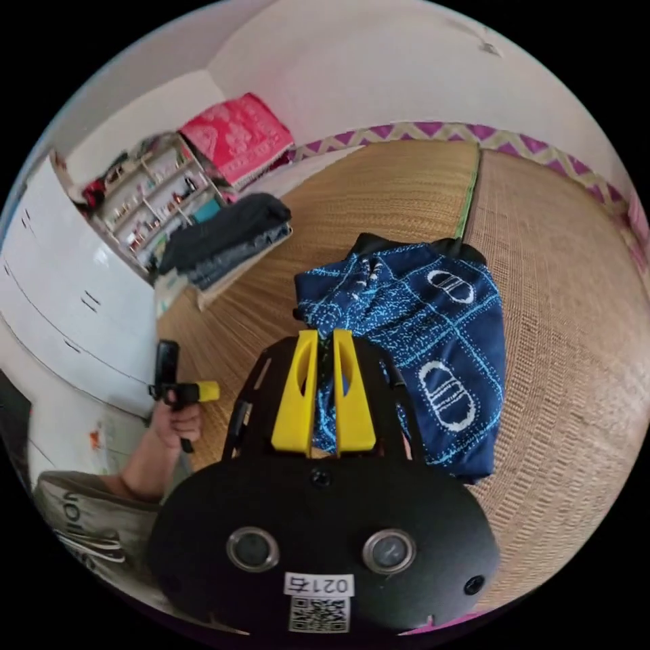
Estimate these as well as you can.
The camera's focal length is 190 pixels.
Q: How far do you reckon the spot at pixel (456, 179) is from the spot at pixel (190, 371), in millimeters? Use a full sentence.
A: The vector from the spot at pixel (456, 179) to the spot at pixel (190, 371) has a length of 1191 millimeters.
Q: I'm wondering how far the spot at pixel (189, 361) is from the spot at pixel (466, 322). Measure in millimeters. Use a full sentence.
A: The estimated distance from the spot at pixel (189, 361) to the spot at pixel (466, 322) is 692 millimeters.
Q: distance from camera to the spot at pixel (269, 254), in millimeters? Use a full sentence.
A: The camera sees the spot at pixel (269, 254) at a depth of 630 millimeters.
